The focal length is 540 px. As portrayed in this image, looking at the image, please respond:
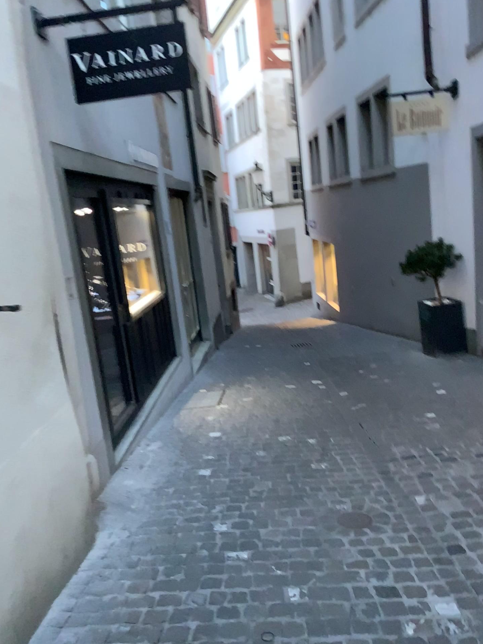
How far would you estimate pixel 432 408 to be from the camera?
470 cm

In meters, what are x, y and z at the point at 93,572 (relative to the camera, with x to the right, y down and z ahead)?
(-0.68, 1.15, 2.49)

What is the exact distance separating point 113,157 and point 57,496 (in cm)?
315

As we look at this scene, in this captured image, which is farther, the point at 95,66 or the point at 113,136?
the point at 113,136

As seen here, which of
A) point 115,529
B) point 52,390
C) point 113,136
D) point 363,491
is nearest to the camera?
point 52,390

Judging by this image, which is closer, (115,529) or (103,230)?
(115,529)

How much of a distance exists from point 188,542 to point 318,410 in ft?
8.13

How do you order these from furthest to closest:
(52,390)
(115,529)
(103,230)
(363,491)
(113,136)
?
(113,136) > (103,230) > (363,491) > (115,529) > (52,390)

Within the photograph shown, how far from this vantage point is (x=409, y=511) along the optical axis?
288cm

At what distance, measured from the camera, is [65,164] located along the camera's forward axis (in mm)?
3586

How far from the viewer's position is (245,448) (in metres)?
4.10

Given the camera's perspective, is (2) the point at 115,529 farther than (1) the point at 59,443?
Yes

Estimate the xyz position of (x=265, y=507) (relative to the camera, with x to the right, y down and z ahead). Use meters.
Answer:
(0.13, 1.04, 3.05)

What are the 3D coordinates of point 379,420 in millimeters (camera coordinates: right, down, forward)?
(1147, 823, 4512)

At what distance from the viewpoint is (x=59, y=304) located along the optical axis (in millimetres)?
2998

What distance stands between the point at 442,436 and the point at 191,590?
2428mm

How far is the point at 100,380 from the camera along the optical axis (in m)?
3.86

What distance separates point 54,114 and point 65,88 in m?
0.25

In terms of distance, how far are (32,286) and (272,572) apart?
1.61 m

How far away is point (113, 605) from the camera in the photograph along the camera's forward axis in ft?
7.29

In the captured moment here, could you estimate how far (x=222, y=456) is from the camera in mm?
3976

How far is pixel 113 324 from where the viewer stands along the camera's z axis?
4.50m

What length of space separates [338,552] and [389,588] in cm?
33
